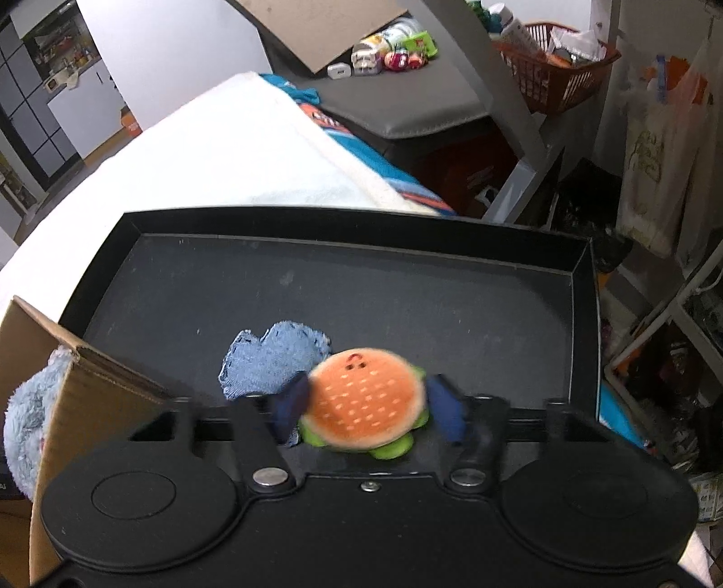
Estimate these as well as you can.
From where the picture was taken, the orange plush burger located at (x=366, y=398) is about 13.0 cm away.
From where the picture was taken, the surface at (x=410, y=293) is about 20.1 cm away.
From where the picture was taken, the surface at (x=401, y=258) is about 21.5 cm away.
